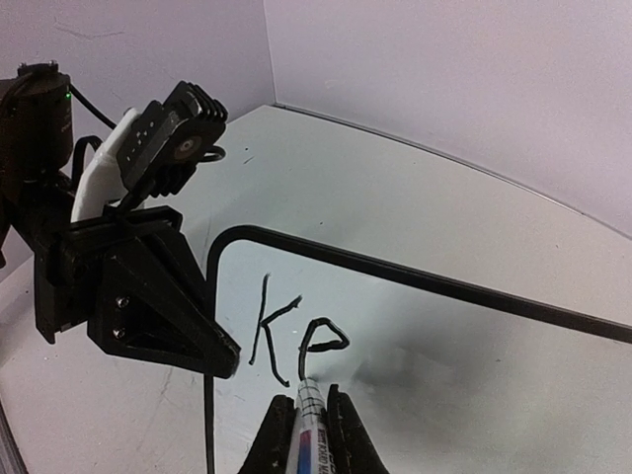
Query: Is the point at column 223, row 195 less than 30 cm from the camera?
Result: No
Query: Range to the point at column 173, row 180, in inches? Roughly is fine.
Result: Approximately 6 in
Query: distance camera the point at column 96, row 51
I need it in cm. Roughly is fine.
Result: Approximately 41 cm
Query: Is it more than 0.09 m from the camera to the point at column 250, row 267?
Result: Yes
